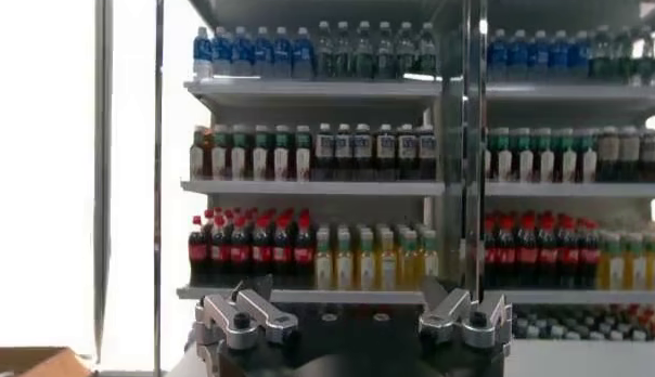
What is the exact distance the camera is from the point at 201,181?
1205 mm

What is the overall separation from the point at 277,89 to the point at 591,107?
1.203 metres

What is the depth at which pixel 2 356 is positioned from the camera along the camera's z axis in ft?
5.884

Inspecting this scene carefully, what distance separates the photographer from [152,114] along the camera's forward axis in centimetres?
181.7

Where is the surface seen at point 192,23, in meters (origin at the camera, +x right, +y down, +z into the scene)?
(-0.650, -0.794, 1.726)

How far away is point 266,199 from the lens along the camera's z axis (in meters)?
1.501

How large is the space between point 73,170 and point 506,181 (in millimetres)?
2019

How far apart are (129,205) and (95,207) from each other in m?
0.163

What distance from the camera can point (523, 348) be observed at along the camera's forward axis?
61.8cm

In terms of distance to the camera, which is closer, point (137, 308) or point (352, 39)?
point (352, 39)

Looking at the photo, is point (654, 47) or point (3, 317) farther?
point (3, 317)

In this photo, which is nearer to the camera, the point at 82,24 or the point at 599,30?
the point at 599,30

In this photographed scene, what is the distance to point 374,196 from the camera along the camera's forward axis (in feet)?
4.925

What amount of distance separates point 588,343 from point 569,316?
2.740ft

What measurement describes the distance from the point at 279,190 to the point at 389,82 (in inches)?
20.65

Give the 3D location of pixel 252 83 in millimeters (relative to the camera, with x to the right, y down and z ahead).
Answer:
(-259, -358, 1234)

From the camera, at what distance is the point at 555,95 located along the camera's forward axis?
4.023ft

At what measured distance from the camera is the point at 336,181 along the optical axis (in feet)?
4.059

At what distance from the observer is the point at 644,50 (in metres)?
1.314

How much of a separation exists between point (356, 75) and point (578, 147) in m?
0.812

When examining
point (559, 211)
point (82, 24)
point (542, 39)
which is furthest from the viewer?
point (82, 24)

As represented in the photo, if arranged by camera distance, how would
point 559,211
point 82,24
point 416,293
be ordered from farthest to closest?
point 82,24, point 559,211, point 416,293

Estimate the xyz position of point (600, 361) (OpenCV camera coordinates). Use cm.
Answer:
(44.9, 28.5, 57.9)
